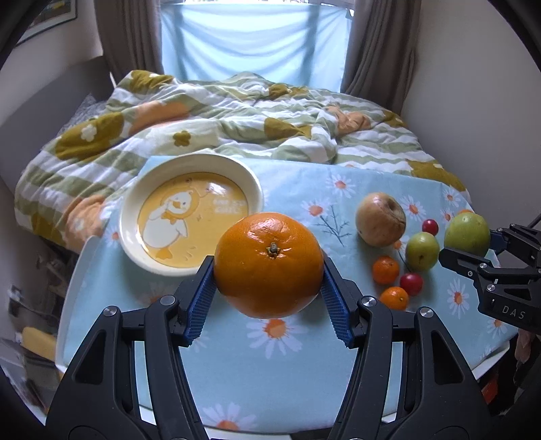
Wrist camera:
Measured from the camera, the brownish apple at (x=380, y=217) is 22 centimeters away.
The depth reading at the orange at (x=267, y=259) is 9 centimeters.
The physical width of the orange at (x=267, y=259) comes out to 5 centimeters.
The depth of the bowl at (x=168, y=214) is 27 centimeters.
